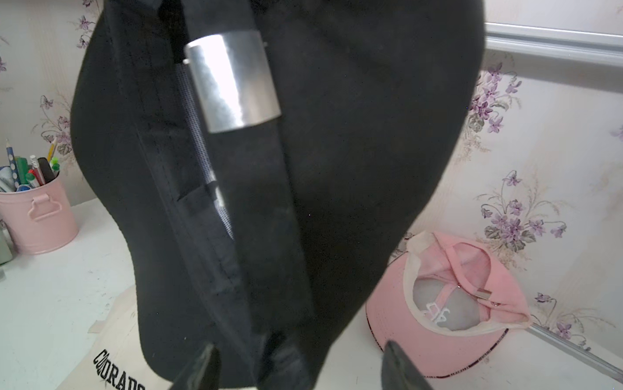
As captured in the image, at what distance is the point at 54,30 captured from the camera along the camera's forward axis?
52.7 centimetres

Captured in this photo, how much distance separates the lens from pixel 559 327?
522mm

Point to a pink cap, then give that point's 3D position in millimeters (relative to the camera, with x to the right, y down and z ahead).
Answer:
(455, 305), at (232, 166, 498)

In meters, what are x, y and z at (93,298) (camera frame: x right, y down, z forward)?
(-0.330, 0.145, 0.429)

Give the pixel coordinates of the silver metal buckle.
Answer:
(233,80)

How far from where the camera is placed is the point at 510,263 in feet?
1.753

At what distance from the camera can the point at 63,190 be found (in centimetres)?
49.0

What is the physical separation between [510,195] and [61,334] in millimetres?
693

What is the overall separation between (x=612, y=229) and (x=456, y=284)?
0.220m

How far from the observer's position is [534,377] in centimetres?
43.3

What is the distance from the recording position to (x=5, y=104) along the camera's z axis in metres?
0.509

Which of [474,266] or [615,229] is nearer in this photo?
[615,229]

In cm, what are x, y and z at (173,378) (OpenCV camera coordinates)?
(-7.6, 9.4, 16.0)

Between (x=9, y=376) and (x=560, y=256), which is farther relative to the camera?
(x=560, y=256)

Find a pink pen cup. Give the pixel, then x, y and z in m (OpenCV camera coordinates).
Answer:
[36, 217], at (-0.448, 0.034, 0.453)

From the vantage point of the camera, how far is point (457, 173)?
1.763ft

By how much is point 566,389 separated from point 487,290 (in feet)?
0.465

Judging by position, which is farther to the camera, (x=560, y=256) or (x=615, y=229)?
(x=560, y=256)

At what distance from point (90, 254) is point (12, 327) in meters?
0.138

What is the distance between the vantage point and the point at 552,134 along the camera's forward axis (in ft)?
1.466
